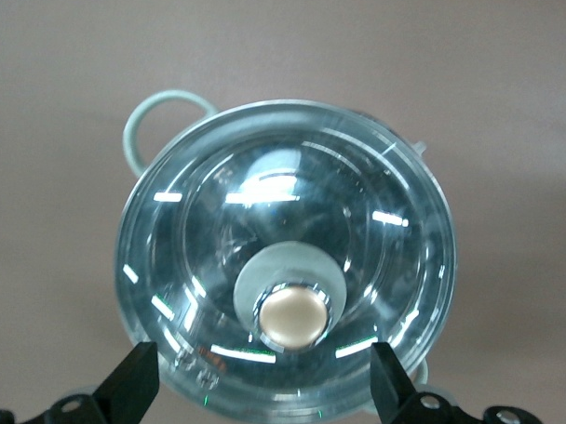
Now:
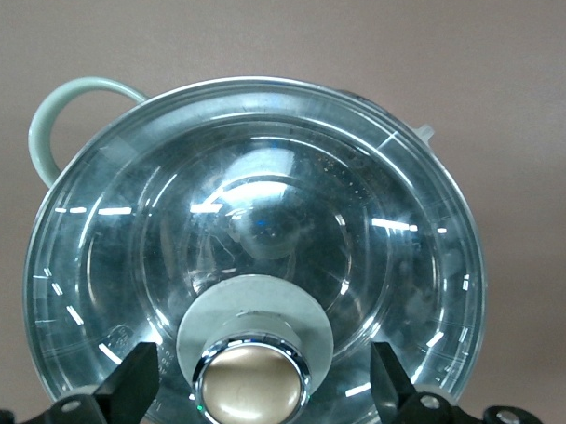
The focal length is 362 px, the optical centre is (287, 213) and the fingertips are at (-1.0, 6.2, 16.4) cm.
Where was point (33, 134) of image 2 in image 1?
[126, 133]
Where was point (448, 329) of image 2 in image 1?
[423, 308]
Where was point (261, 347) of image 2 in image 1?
[300, 290]
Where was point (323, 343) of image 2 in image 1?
[339, 297]
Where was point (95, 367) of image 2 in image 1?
[154, 311]
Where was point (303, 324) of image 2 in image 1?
[327, 280]
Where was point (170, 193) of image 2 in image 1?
[214, 182]
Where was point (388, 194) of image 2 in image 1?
[386, 193]
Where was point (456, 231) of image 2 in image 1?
[438, 226]
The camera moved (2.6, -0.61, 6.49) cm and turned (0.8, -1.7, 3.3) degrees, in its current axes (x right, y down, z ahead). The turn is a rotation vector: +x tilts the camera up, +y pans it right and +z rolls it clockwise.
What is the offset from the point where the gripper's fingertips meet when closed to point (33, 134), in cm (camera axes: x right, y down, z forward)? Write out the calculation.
Match in image 1: (126, 133)
Lens distortion: small
With the camera's turn undone = (126, 133) rotated by (-0.8, 1.7, -3.3) degrees = (135, 148)
Shift in x = 135 - 33 = 102 px
Pixels from centre = 135 - 287 = -152 px
Depth = (focal length × move right - pixels from centre × move ahead) / shift = (362 × 2.6 - (-152) × 6.49) / 102 = (941.2 - (-986.48)) / 102 = 1927.68 / 102 = 18.9 cm
Right of the camera ≈ -13.5 cm
Down from the camera ≈ -4.2 cm
From the fingertips = (right, down, depth) - fingertips = (-13.5, -4.2, 18.9) - (-1.0, 6.2, 16.4) = (-12.5, -10.4, 2.5) cm
Between the fingers? no
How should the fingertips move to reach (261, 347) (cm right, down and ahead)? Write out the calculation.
Match in image 1: (300, 290)
Lens distortion: small
With the camera's turn undone = (300, 290) rotated by (-0.8, 1.7, -3.3) degrees = (315, 294)
Shift in x = 315 - 261 = 54 px
Pixels from centre = 315 - 287 = 28 px
Depth = (focal length × move right - pixels from centre × move ahead) / shift = (362 × 2.6 - 28 × 6.49) / 54 = (941.2 - 181.72) / 54 = 759.48 / 54 = 14.1 cm
Right of the camera = (x - centre x) × depth / focal length = (261 - 287) × 14.1 / 362 = -1.0 cm
Down from the camera = (y - centre y) × depth / focal length = (347 - 213) × 14.1 / 362 = 5.2 cm
From the fingertips = (right, down, depth) - fingertips = (-1.0, 5.2, 14.1) - (-1.0, 6.2, 16.4) = (0.0, -1.0, -2.3) cm
Between the fingers? maybe
